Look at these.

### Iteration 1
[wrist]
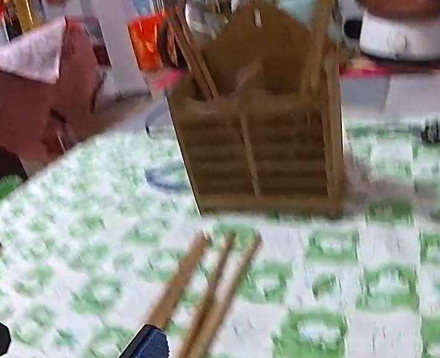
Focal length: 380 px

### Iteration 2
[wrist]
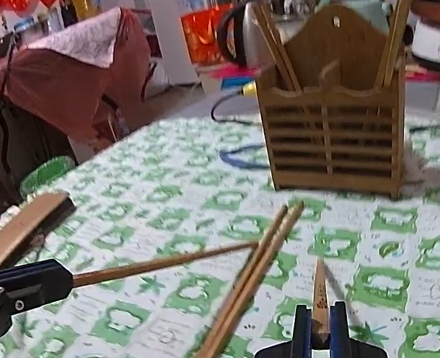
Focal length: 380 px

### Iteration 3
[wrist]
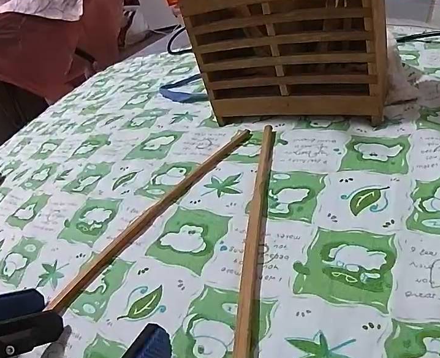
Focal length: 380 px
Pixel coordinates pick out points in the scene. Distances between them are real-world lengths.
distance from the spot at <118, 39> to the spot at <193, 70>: 190 cm
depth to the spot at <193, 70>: 49 cm
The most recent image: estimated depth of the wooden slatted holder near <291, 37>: 25 cm
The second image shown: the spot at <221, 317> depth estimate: 26 cm
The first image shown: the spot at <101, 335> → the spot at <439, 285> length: 25 cm
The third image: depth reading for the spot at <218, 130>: 32 cm
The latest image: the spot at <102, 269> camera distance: 22 cm
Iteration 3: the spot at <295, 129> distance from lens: 28 cm
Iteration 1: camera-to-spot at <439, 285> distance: 22 cm
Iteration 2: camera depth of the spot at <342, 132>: 36 cm
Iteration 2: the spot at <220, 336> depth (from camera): 25 cm
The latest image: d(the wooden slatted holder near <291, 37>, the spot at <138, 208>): 16 cm
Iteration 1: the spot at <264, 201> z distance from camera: 35 cm
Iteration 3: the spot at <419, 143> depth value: 22 cm
